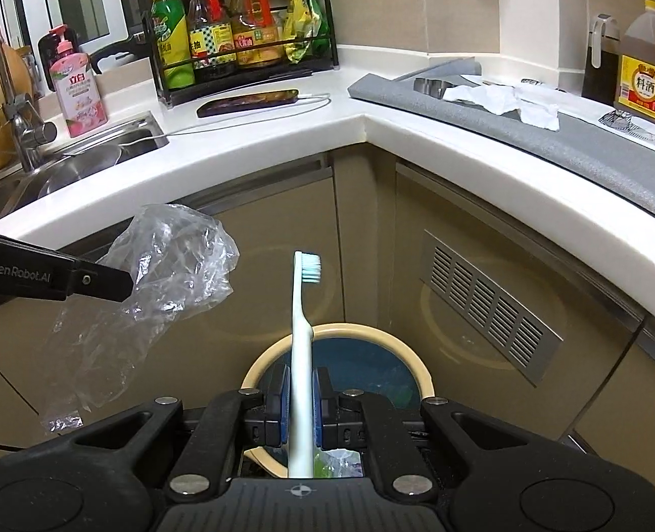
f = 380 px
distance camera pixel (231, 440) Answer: 2.7 inches
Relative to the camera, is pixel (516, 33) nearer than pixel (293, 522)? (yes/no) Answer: No
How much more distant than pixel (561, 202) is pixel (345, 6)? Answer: 18.0 inches
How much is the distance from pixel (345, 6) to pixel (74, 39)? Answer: 25.4 inches
